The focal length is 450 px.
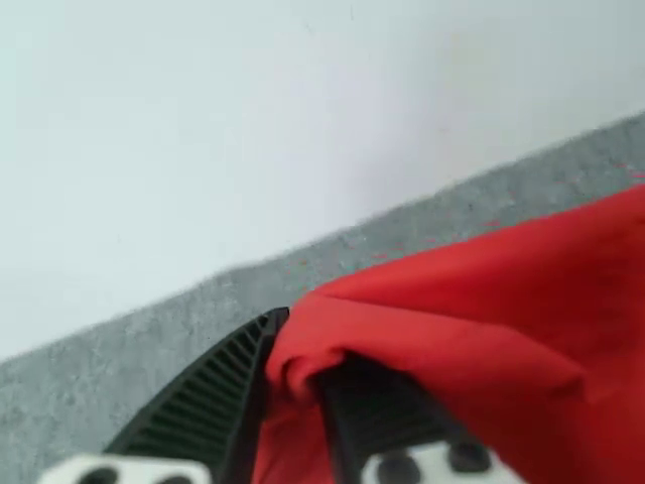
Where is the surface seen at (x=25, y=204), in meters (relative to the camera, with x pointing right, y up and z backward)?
(-0.195, 0.026, -0.301)

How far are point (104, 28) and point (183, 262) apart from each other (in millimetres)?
165

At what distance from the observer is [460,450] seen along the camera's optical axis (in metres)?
0.078

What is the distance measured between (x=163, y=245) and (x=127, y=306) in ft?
0.228

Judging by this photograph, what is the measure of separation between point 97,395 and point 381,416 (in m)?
0.288

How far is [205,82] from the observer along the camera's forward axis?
260 mm

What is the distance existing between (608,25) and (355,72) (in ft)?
0.494

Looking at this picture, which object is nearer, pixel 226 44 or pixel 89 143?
pixel 226 44

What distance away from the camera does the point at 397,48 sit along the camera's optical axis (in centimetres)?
26.1

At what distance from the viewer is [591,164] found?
0.278 metres

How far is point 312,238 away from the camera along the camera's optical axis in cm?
33.0

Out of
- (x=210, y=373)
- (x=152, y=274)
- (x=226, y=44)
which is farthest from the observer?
(x=152, y=274)

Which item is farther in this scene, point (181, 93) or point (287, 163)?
point (287, 163)

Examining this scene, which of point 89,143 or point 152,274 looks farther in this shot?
point 152,274

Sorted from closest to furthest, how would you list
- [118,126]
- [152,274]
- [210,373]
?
[210,373] → [118,126] → [152,274]

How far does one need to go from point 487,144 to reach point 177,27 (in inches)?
7.92

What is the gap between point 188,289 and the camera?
13.72 inches

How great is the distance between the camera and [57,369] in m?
0.348

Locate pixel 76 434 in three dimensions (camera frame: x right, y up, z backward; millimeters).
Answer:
(-162, -127, -303)

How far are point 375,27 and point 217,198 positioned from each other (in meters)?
0.147

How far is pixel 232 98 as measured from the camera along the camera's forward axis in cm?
26.8

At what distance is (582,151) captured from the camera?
28.7cm

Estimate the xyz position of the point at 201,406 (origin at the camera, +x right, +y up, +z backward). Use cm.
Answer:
(-2.4, -3.3, -9.2)
